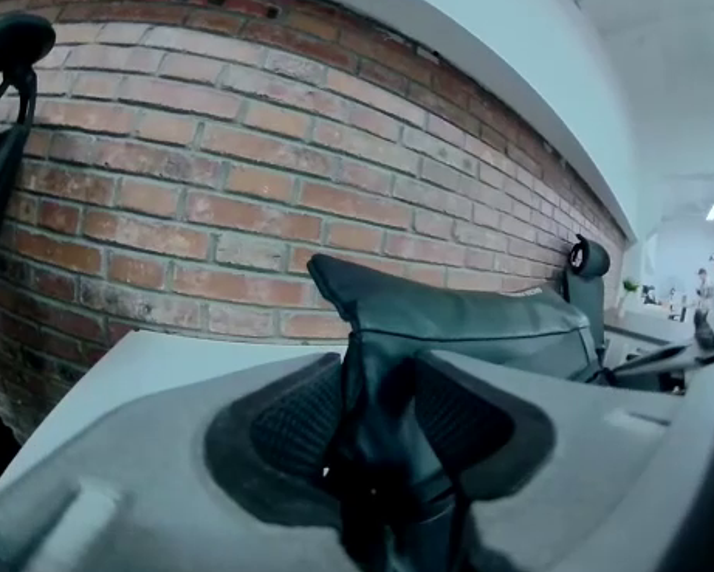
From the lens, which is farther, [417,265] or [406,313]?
[417,265]

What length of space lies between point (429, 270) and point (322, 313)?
10.02 inches

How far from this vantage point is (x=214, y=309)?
0.371 m

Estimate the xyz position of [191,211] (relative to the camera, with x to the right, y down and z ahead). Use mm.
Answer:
(-266, -108, 322)

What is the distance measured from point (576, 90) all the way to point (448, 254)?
72.0 centimetres

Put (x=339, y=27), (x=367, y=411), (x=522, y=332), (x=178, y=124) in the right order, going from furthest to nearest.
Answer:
1. (x=339, y=27)
2. (x=178, y=124)
3. (x=522, y=332)
4. (x=367, y=411)

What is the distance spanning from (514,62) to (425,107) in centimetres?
25.0

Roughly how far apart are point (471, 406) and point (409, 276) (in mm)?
440

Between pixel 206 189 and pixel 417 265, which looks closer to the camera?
pixel 206 189

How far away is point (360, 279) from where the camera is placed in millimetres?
115

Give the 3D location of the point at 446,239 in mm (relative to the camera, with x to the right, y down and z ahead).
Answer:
(211, -106, 515)

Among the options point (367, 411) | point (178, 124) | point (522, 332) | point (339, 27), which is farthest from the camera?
point (339, 27)

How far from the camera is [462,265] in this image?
55.2 centimetres

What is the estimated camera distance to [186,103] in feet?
0.882

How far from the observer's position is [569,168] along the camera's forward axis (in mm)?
705

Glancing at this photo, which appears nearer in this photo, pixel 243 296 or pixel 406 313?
pixel 406 313

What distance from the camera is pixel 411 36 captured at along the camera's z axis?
31.9 centimetres

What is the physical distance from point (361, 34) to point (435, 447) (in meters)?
0.636

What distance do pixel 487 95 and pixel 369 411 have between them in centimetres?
78.2

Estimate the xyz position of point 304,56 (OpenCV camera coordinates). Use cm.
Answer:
(-11.2, -41.7, 30.7)

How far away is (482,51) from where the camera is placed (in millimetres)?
302

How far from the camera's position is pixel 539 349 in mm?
131

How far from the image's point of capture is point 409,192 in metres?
0.451
